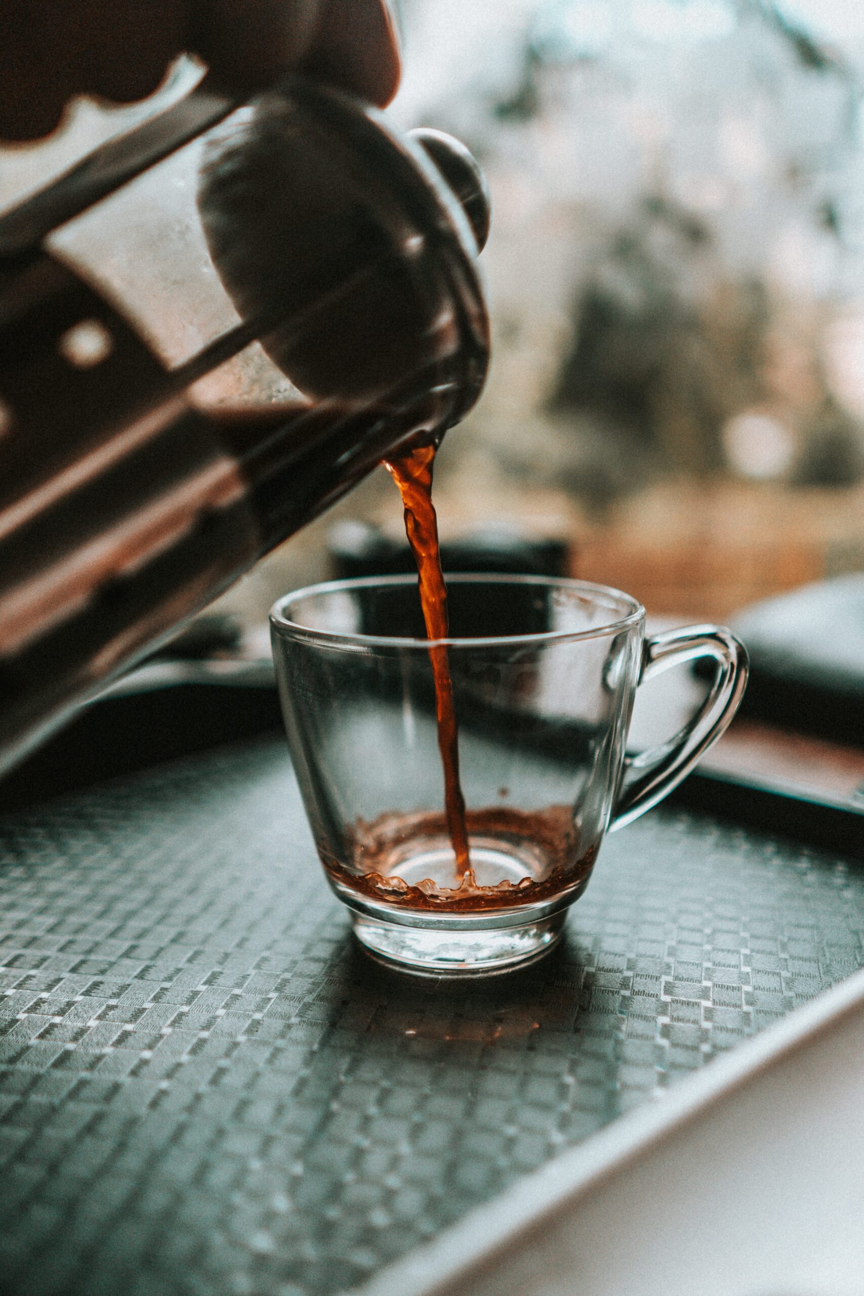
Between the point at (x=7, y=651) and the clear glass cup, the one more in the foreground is the point at (x=7, y=651).
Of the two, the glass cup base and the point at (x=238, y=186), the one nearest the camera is the point at (x=238, y=186).
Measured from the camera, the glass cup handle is 0.310 metres away.
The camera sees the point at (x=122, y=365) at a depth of 0.224 metres.
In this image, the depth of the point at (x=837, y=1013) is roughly 0.258 metres.
